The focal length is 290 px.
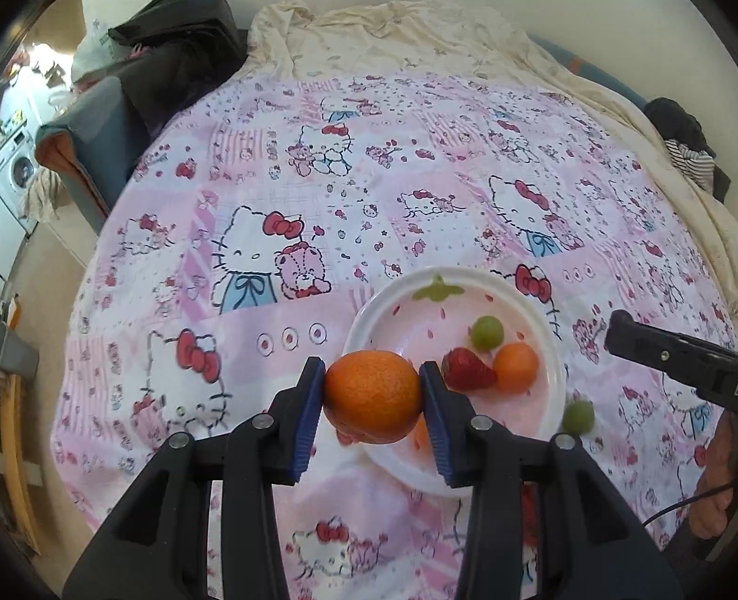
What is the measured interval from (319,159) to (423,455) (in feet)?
1.174

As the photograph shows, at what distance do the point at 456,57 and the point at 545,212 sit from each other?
88.0 centimetres

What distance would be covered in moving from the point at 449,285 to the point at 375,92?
0.479 metres

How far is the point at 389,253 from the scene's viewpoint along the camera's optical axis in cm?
27.7

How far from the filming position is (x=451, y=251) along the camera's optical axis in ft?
0.924

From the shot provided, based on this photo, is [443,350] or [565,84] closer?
[443,350]

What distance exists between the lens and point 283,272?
243mm

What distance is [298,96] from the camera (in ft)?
1.547

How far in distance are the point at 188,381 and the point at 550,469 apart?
23.5 centimetres

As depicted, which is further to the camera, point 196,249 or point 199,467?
point 196,249

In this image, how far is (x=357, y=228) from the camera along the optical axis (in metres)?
0.292

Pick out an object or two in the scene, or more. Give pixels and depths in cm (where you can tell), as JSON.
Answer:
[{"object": "strawberry", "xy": [465, 368], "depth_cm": 21.1}, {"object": "green grape", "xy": [486, 331], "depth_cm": 23.4}, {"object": "Hello Kitty cloth", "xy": [285, 238], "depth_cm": 27.2}, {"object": "dark bag", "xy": [177, 55]}]

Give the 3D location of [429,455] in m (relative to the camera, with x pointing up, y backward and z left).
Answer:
(-0.121, -0.198, -0.047)

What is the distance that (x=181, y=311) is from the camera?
8.27 inches

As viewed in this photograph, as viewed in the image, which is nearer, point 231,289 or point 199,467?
point 199,467

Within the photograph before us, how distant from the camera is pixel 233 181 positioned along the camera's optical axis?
303 millimetres

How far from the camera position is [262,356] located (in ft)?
0.721

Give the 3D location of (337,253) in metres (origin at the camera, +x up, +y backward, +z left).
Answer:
(0.044, -0.269, 0.029)
